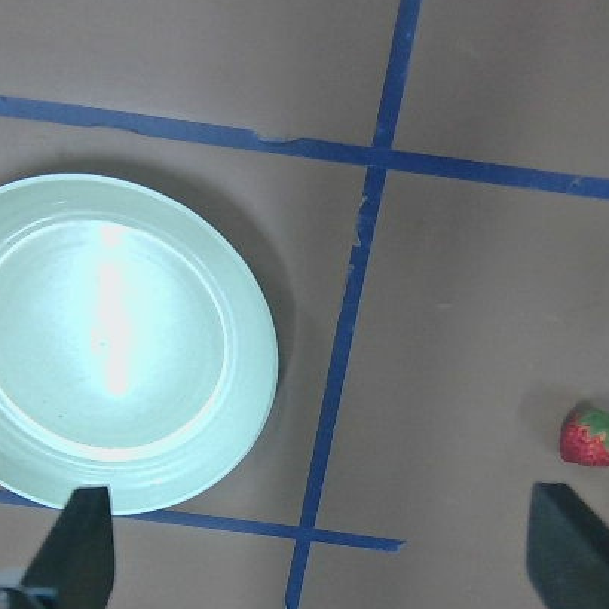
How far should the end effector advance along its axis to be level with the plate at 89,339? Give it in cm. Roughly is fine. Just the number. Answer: 22
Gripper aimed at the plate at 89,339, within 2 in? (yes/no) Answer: no
